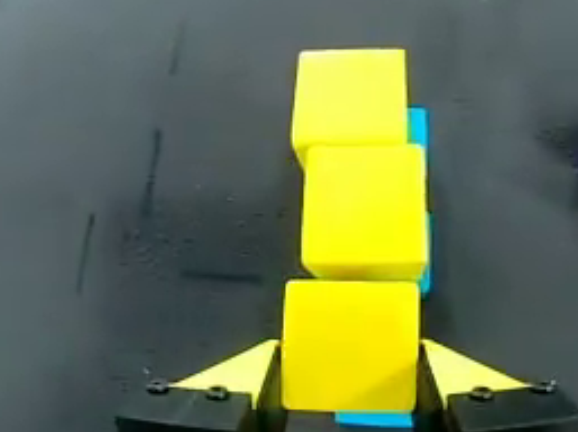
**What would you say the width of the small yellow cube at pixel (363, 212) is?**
2.9 cm.

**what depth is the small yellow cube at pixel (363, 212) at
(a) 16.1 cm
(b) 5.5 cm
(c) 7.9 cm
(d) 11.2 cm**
(d)

